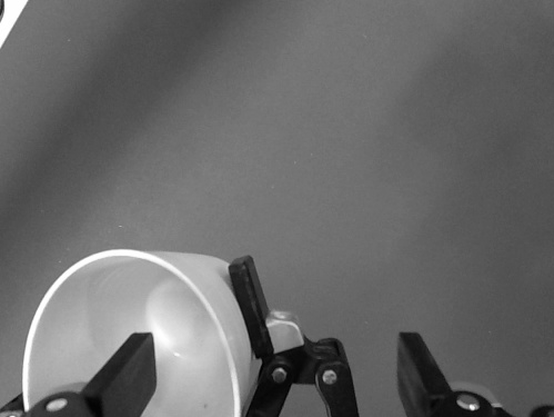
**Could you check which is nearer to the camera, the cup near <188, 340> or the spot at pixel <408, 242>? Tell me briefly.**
The cup near <188, 340>, I think.

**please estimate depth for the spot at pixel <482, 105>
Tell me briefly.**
Somewhere near 50.5 cm.

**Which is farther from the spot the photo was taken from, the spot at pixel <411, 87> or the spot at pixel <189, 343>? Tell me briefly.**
The spot at pixel <411, 87>.

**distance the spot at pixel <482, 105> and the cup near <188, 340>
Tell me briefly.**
Just about 46.0 cm.

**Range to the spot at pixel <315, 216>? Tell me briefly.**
Around 55.3 cm.

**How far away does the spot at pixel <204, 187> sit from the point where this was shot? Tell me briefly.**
The depth is 55.5 cm.

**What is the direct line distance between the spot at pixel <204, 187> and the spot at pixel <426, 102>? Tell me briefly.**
roughly 29.5 cm

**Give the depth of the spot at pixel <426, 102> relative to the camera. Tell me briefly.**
51.0 cm, roughly.

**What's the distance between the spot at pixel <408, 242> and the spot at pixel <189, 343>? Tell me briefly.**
The distance is about 41.1 cm.

